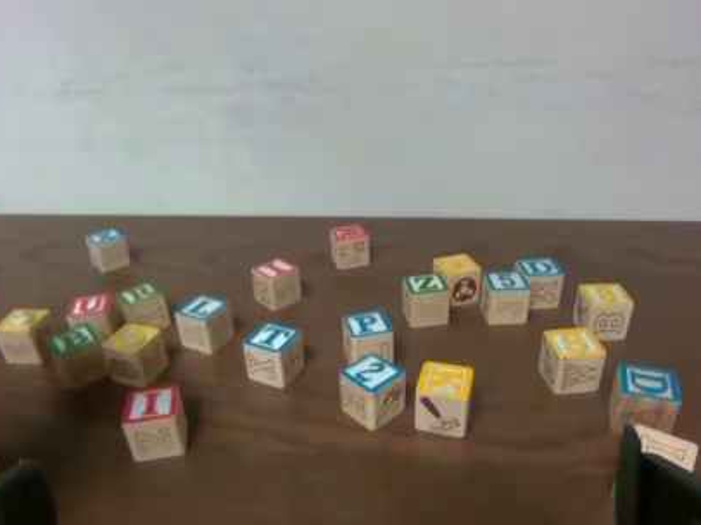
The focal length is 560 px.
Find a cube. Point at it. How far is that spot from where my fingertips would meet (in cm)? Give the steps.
Where the fingertips would meet: at (329, 514), depth ≈ 9.5 cm
Cube: at (373, 379), depth ≈ 33.3 cm
Ahead = object depth - fingertip depth = 33.3 - 9.5 = 23.8 cm
Right of the fingertips ≈ 2.6 cm
Down from the fingertips ≈ 0.7 cm
Distance = √(ahead² + right² + down²) = √(23.8² + 2.6² + 0.7²) = 24.0 cm
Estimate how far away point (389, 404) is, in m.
0.34
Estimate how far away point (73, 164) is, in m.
0.65
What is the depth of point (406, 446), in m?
0.33
